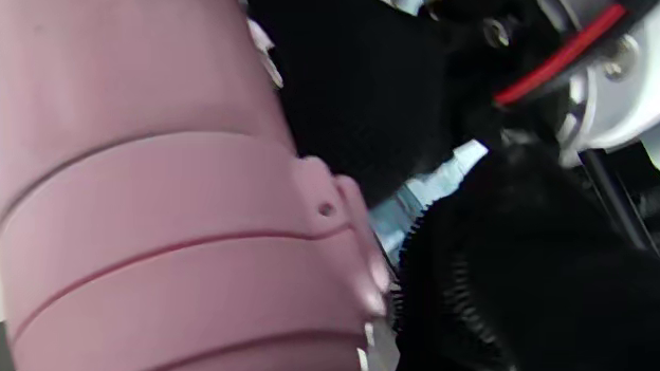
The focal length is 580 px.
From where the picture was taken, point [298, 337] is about 8cm away.
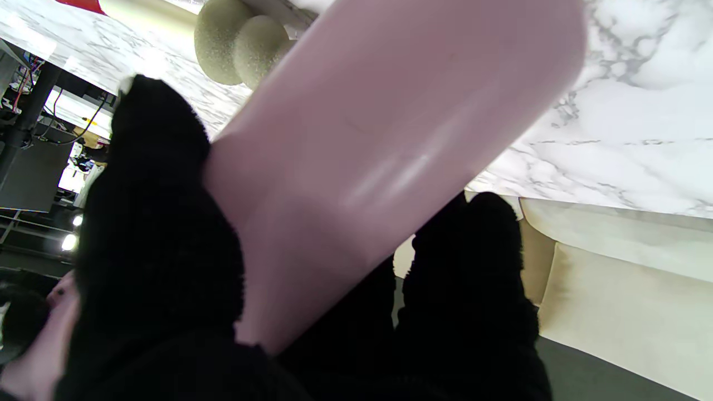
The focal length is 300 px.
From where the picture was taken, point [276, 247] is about 9cm away.
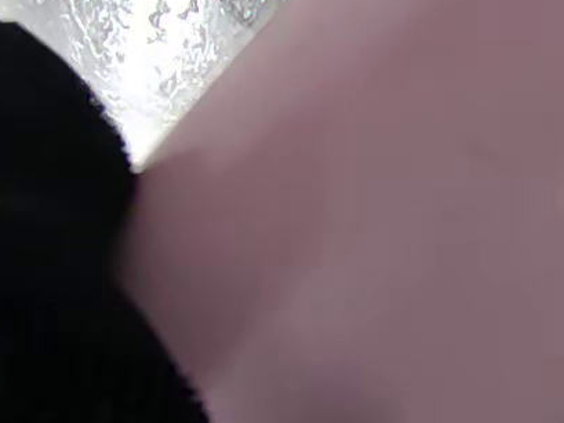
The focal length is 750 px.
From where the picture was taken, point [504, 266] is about 9cm away.
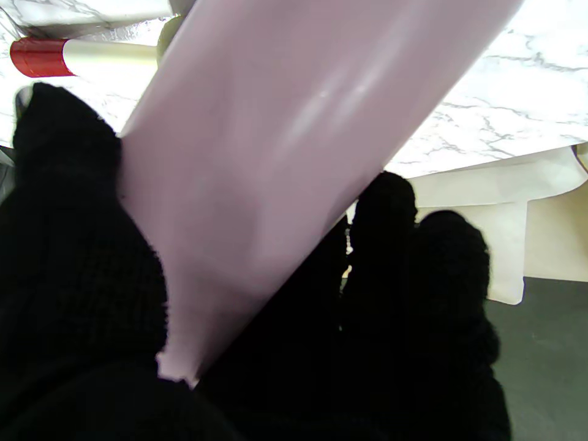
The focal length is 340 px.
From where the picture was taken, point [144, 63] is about 28cm away.
